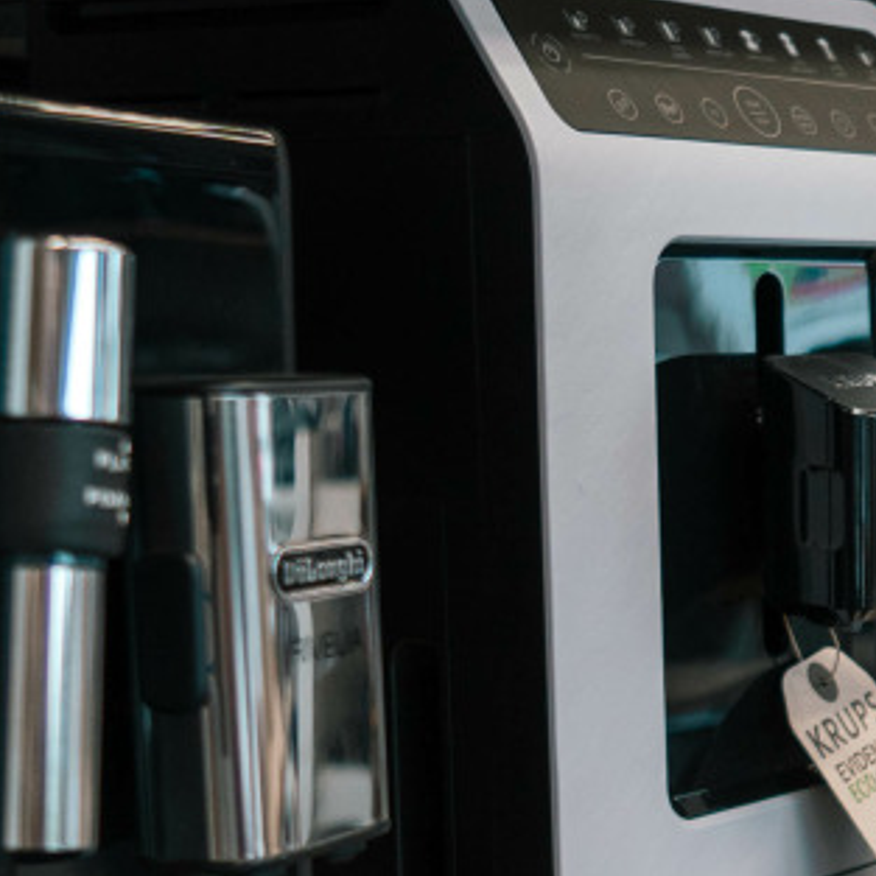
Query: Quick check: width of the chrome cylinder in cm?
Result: 2.8
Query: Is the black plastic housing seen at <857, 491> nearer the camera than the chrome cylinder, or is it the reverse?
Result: chrome cylinder
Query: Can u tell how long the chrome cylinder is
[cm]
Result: 15.1
